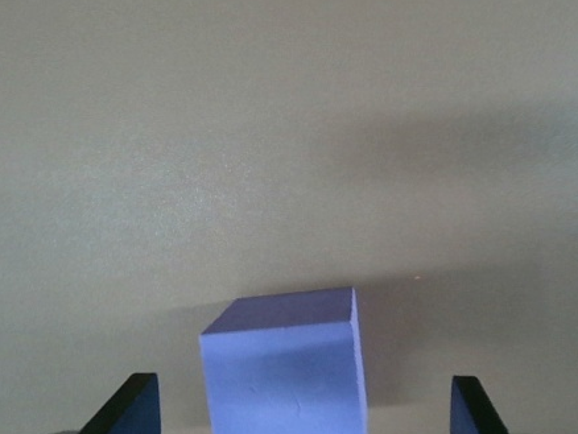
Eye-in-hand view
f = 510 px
**distance camera point (500, 20)
A) 4 inches
B) 9 inches
C) 6 inches**
B

**How far into the scene is point (240, 87), counting from the camera?
A) 18 inches
B) 10 inches**
B

**From this vantage point, how far off is point (560, 290)?
A) 5 inches
B) 9 inches**
B

**What's the range from the camera to point (135, 129)?
A) 6 inches
B) 10 inches**
B

**In this picture, how far from the camera is point (449, 288)?
A) 4 inches
B) 10 inches
C) 14 inches
D) 6 inches**
B

